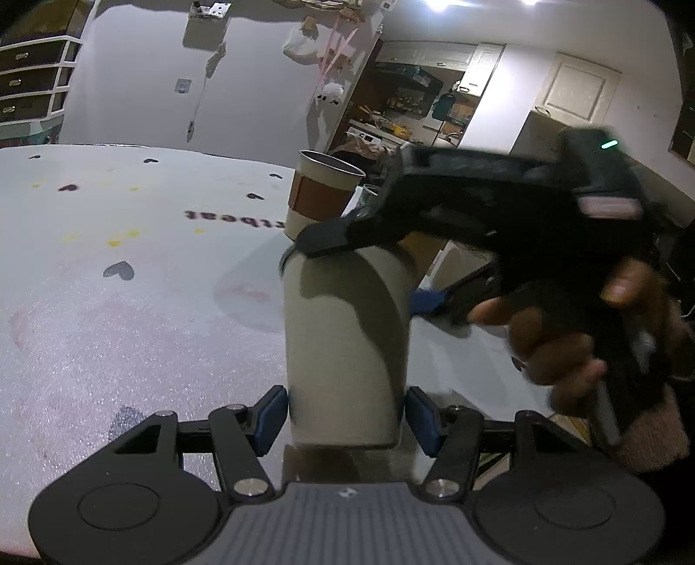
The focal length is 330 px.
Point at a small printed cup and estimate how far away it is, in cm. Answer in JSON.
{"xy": [324, 183], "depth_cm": 33.0}
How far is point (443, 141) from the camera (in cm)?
207.7
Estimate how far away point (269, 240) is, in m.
0.357
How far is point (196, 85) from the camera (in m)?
0.845
